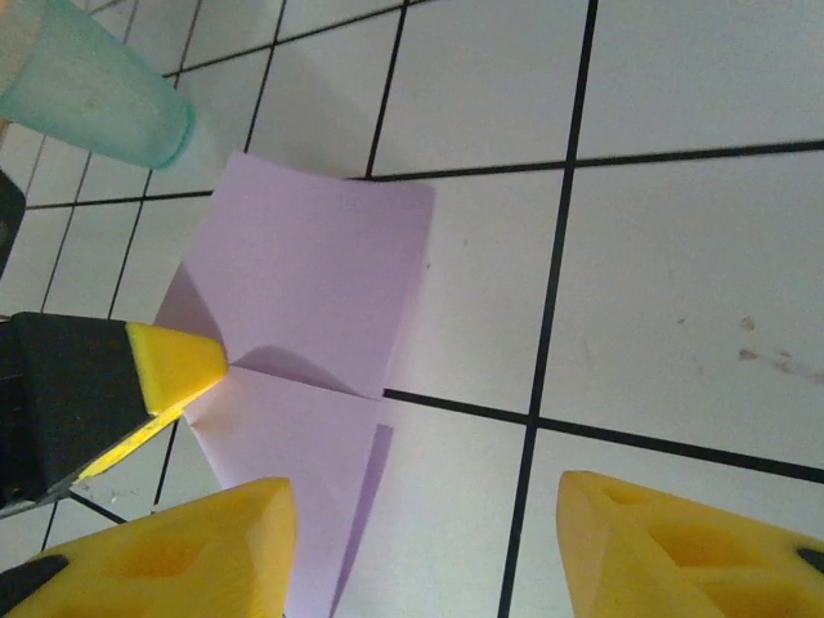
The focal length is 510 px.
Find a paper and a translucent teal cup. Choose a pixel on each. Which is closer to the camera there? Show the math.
Paper: pixel (299, 271), depth ≈ 24.0 cm
Translucent teal cup: pixel (72, 84), depth ≈ 27.2 cm
Comparison: 24.0 < 27.2
Closer to the camera: paper
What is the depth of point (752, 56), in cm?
17.3
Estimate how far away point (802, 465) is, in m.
0.142
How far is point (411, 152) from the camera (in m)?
0.241
